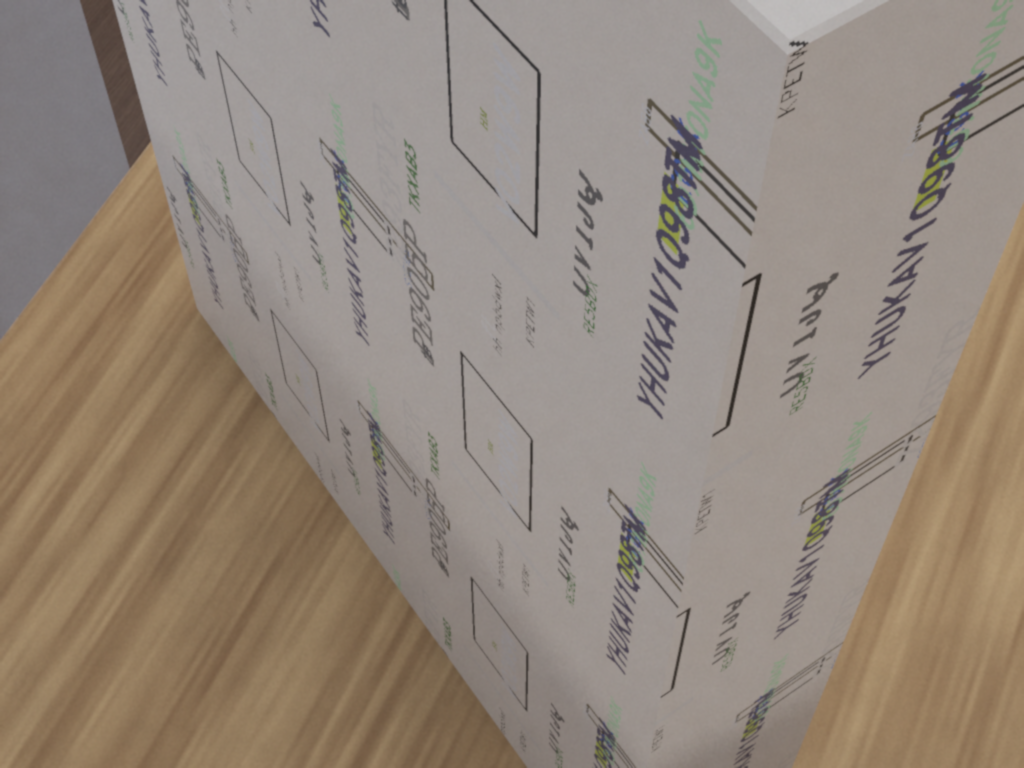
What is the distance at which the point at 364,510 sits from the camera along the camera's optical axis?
16.33 inches

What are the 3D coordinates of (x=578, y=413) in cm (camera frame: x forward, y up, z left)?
(24.7, -0.4, -1.0)

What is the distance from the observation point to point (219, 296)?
0.438 metres

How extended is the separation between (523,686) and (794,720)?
5.9 cm

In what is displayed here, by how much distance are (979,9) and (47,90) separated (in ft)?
2.862

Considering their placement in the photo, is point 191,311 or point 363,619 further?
point 191,311

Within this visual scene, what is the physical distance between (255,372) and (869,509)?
8.58 inches

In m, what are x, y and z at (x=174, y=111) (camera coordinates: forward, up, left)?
(0.377, 0.063, 0.077)

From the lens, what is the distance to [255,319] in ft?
1.357

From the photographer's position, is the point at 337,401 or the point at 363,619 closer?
the point at 337,401

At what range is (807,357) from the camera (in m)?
0.209

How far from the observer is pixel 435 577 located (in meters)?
0.384

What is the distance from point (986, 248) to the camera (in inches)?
8.62

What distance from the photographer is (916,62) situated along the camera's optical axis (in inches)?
6.64

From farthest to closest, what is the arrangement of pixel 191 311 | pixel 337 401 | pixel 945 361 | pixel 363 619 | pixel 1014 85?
pixel 191 311
pixel 363 619
pixel 337 401
pixel 945 361
pixel 1014 85

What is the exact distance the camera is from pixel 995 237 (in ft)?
0.715

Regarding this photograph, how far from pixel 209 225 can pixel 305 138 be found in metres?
0.113

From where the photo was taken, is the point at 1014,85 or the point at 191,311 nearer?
the point at 1014,85

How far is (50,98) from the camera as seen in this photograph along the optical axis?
3.195ft

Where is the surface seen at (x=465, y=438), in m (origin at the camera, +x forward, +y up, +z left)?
(0.305, -0.010, 0.009)

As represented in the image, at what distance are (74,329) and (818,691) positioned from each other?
241 millimetres

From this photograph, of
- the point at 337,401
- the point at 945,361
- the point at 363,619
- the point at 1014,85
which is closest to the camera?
the point at 1014,85

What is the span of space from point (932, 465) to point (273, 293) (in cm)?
18.8
